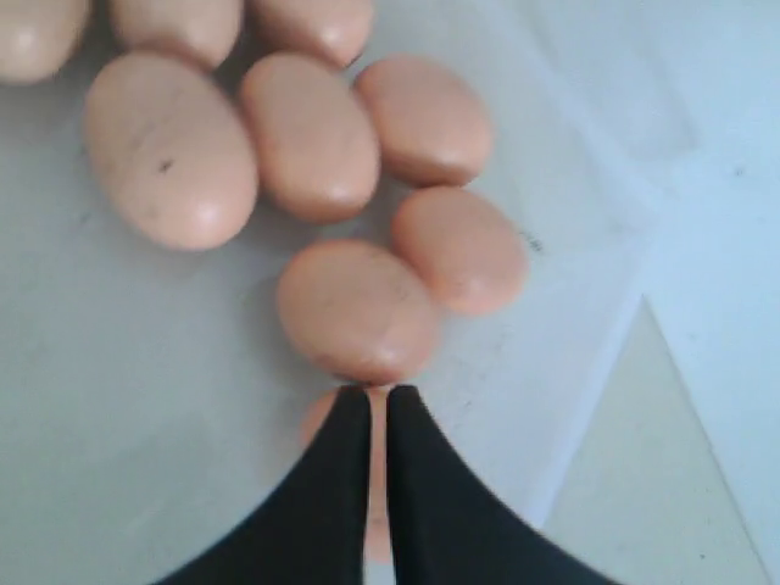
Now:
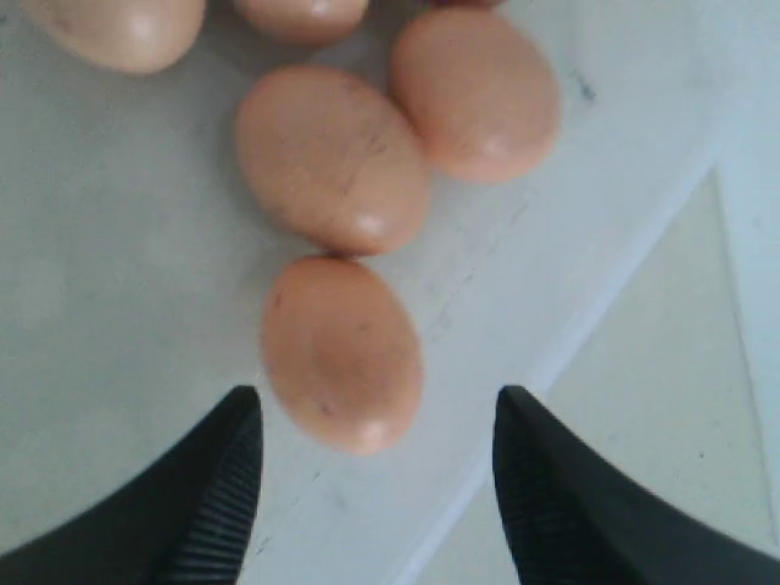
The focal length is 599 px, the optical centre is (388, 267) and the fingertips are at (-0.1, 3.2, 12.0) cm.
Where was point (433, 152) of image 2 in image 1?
[437, 294]
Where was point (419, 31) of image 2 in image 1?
[411, 206]
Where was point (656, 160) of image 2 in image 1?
[601, 292]
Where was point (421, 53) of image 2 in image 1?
[416, 222]
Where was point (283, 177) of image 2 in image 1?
[332, 328]
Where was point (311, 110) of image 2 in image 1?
[344, 273]
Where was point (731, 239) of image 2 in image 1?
[676, 354]
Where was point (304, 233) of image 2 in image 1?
[347, 372]
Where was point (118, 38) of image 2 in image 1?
[188, 221]
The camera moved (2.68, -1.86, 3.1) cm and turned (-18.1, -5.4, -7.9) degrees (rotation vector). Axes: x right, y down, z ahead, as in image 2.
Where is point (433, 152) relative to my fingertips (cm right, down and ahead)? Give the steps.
Same point in image 1: (437, 294)
Lens distortion: small
With the camera's turn undone = (437, 294) rotated by (18.1, 5.4, 7.9) degrees = (507, 111)
Parallax in x = 507 - 433 = 74 px
Pixels from centre = 507 - 388 = 119 px
Depth = (focal length × move right - pixels from centre × move ahead) / parallax = (599 × 2.68 - 119 × 3.1) / 74 = (1605.32 - 368.9) / 74 = 1236.42 / 74 = 16.7 cm
Right of the camera = (x - centre x) × depth / focal length = (433 - 388) × 16.7 / 599 = 1.3 cm
Down from the camera = (y - centre y) × depth / focal length = (152 - 267) × 16.7 / 599 = -3.2 cm
Offset = (right, down, depth) - fingertips = (1.3, -3.2, 16.7) - (-0.1, 3.2, 12.0) = (1.4, -6.4, 4.7) cm
Between the fingers? no
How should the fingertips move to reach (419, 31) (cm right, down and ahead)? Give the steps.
Same point in image 1: (411, 206)
Lens distortion: small
With the camera's turn undone = (411, 206) rotated by (18.1, 5.4, 7.9) degrees = (496, 9)
Parallax in x = 496 - 419 = 77 px
Pixels from centre = 496 - 388 = 108 px
Depth = (focal length × move right - pixels from centre × move ahead) / parallax = (599 × 2.68 - 108 × 3.1) / 77 = (1605.32 - 334.8) / 77 = 1270.52 / 77 = 16.5 cm
Right of the camera = (x - centre x) × depth / focal length = (419 - 388) × 16.5 / 599 = 0.9 cm
Down from the camera = (y - centre y) × depth / focal length = (31 - 267) × 16.5 / 599 = -6.5 cm
Offset = (right, down, depth) - fingertips = (0.9, -6.5, 16.5) - (-0.1, 3.2, 12.0) = (1.0, -9.7, 4.5) cm
Between the fingers? no
